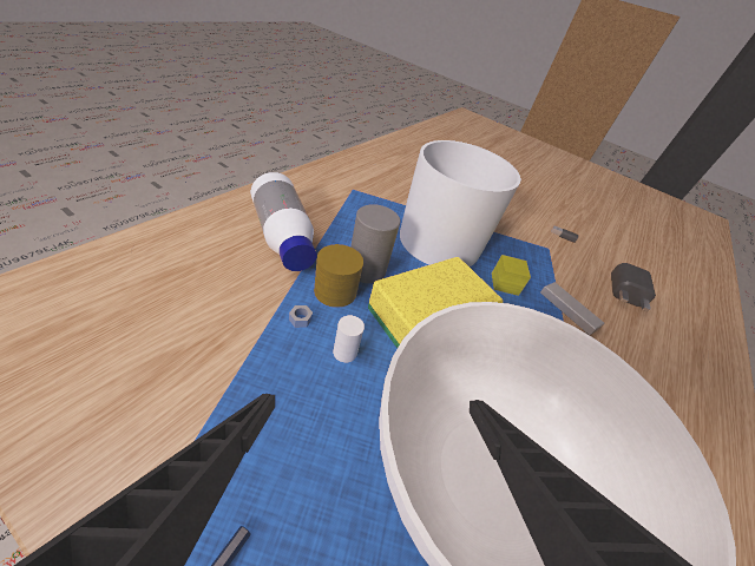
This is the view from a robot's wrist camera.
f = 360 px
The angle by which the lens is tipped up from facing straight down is 47°.
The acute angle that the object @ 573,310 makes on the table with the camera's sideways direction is 57°.
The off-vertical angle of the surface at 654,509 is 28°.
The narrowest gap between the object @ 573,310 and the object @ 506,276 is 2.5 cm.
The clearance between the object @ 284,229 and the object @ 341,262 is 0.8 cm.
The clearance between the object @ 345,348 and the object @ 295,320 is 2.8 cm.
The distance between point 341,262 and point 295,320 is 5.8 cm.
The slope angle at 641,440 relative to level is 72°.
